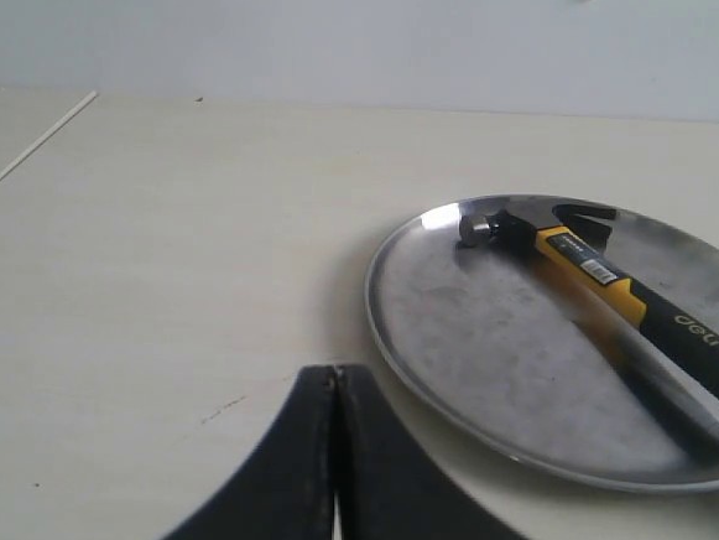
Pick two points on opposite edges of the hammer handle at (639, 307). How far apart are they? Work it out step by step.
True size ≈ 2.5 cm
Edge pixels: (628, 321), (654, 291)
Size in the image = √((654 - 628)² + (321 - 291)²) = 40 px
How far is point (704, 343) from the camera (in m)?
0.329
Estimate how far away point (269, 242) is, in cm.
46.7
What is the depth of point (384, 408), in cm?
9.7
